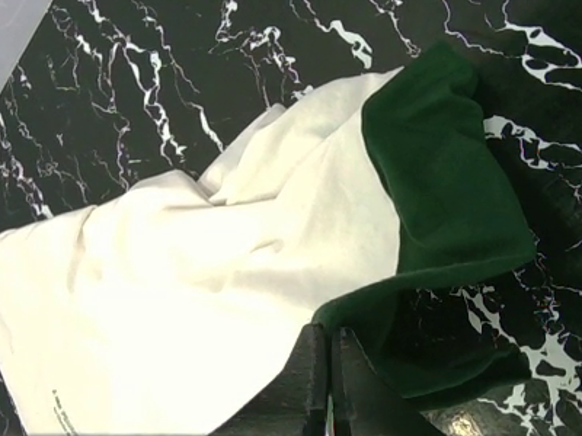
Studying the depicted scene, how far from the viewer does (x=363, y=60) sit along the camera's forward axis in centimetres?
43.0

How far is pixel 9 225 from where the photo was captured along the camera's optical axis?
694 millimetres

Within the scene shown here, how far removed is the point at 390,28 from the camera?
0.418 meters

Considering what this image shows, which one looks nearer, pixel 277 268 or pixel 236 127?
pixel 277 268

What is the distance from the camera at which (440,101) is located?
1.159 ft

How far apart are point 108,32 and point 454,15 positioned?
37.0 cm

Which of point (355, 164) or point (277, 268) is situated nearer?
point (355, 164)

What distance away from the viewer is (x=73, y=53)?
25.22 inches

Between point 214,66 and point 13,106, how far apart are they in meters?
0.318

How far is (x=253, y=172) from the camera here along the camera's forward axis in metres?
0.434

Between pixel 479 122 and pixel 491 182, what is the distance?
0.042m

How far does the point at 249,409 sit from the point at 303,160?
0.334 metres

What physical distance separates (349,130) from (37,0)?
18.03 inches

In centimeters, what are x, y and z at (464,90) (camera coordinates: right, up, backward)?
(11.0, 8.0, -36.0)

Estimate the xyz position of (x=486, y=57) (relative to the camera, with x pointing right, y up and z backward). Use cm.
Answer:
(12.9, 10.6, -37.4)

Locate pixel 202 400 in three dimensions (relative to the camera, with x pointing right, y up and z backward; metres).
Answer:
(-0.076, -0.158, -0.488)

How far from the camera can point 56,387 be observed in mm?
616

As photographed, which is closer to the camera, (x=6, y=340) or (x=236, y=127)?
(x=236, y=127)

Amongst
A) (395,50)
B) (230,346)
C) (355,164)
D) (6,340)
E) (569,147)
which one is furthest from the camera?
(6,340)

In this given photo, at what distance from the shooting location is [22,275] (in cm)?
64.7

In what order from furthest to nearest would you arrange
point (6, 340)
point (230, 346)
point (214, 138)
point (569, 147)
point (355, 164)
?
point (6, 340) → point (214, 138) → point (230, 346) → point (355, 164) → point (569, 147)

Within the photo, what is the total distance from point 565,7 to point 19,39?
1.933ft

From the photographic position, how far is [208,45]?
52.4cm
